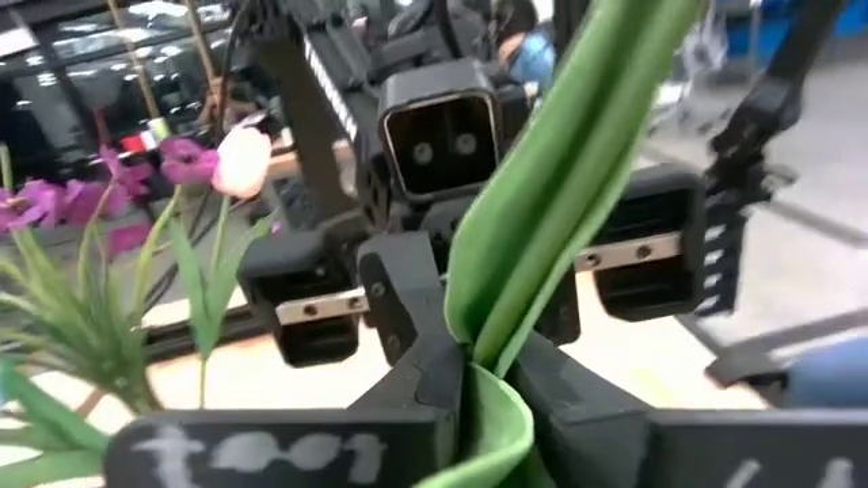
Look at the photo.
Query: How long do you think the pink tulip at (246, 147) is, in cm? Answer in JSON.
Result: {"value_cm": 4.8}
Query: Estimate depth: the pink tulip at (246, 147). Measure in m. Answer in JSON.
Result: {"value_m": 0.293}
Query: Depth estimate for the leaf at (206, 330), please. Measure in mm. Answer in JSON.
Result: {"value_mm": 298}
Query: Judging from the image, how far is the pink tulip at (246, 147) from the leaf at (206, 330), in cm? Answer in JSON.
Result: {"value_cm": 12.7}
